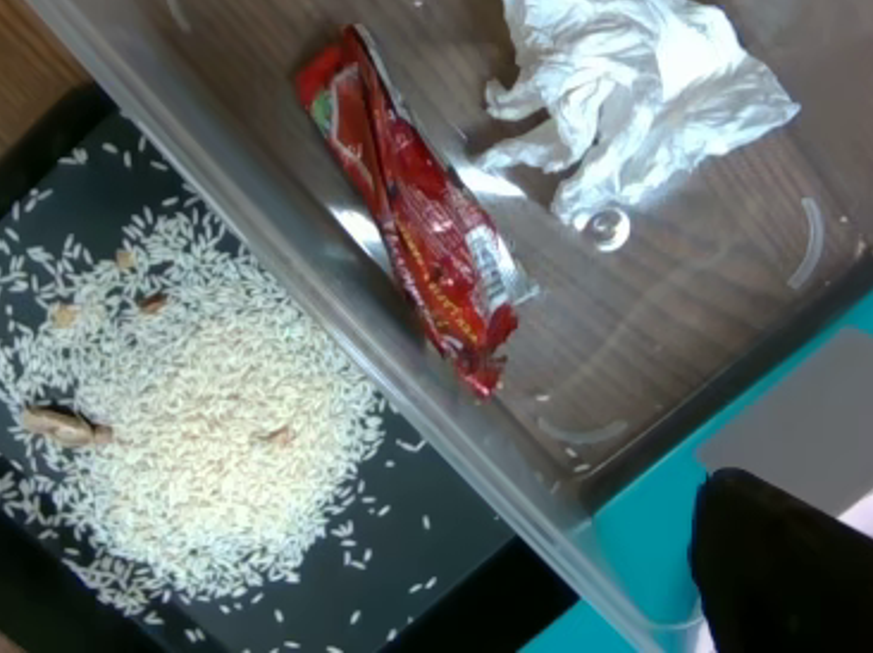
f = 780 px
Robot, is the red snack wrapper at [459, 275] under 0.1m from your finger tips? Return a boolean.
False
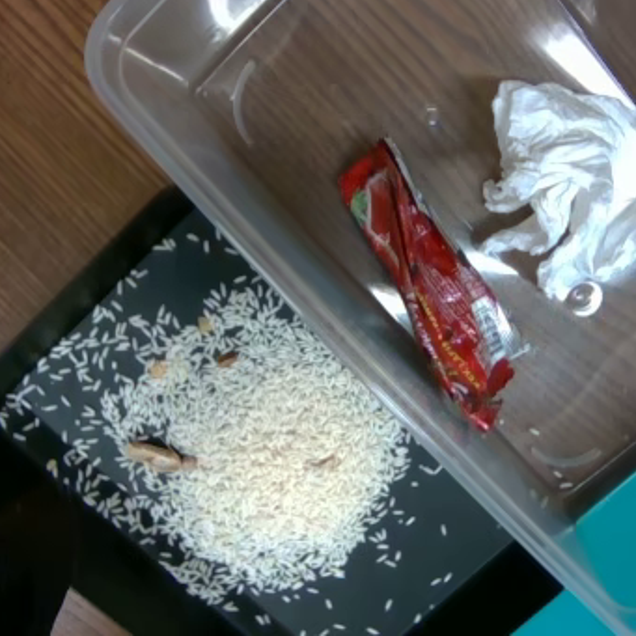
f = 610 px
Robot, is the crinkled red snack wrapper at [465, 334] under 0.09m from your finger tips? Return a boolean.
False
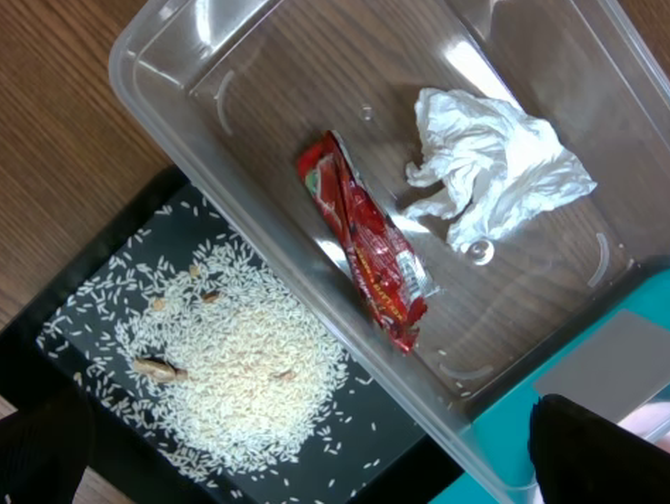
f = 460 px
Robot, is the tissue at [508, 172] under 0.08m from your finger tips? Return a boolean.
False
